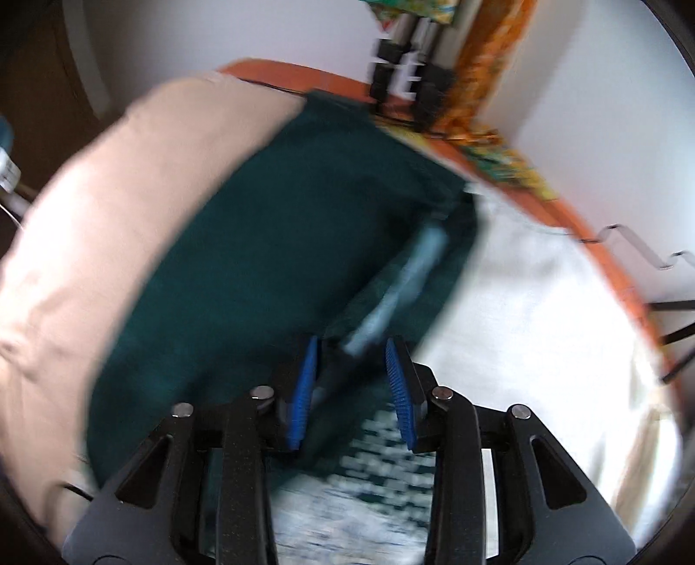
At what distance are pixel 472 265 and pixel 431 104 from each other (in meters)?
0.143

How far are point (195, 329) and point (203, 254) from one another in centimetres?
4.0

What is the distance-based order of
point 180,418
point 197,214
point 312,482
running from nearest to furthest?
point 180,418 → point 312,482 → point 197,214

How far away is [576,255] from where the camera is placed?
0.163 meters

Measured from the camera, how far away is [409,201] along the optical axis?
0.159 meters

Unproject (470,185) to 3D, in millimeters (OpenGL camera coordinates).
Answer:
(89, 71, -180)

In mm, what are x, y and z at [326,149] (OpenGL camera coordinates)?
(-15, 87, -165)

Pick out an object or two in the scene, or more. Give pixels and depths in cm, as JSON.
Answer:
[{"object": "green cloth", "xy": [269, 244], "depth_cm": 13.5}, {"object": "white cloth", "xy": [521, 322], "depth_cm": 13.5}]

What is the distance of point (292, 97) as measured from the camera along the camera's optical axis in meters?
0.195

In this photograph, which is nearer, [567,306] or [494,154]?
[567,306]

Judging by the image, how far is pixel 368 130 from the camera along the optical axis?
0.179 metres

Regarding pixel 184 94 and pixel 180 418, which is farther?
pixel 184 94

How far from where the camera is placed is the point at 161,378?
102mm

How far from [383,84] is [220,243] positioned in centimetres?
19.3

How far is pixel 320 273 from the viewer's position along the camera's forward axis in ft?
0.436

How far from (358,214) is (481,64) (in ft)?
0.542

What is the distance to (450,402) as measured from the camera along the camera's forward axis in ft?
0.240

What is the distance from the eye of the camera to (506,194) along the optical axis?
0.198 m
